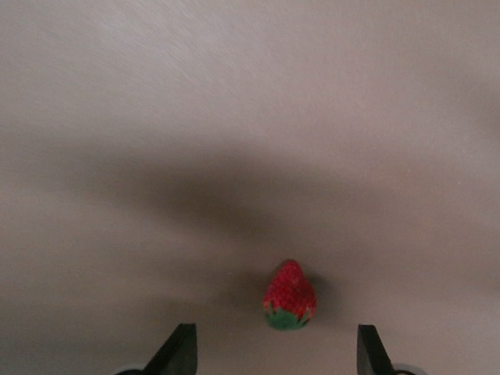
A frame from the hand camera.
**How wide is the red strawberry at (289, 299) from the gripper's point of view? No need to be exact. Write numbers in words.**
Thirty millimetres.

**Looking at this photo, what's the depth of the red strawberry at (289, 299)? No need to be exact. Write numbers in words.**
One hundred ninety-nine millimetres.

